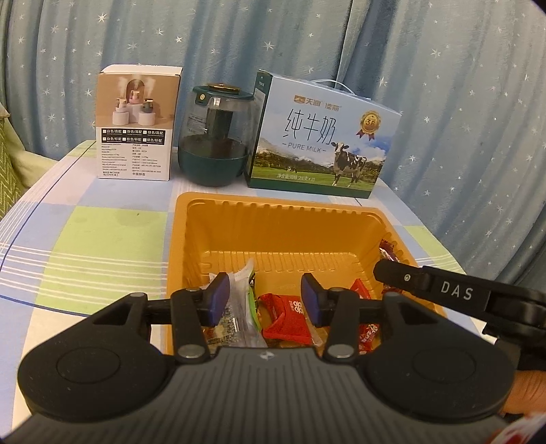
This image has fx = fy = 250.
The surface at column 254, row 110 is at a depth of 39.0 centimetres.
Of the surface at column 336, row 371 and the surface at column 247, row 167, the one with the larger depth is the surface at column 247, row 167.
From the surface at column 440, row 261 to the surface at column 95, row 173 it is 66.9 centimetres.
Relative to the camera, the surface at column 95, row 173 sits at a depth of 38.3 centimetres.
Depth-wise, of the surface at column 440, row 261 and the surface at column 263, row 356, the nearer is the surface at column 263, row 356.
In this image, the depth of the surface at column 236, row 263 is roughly 30.0 centimetres.
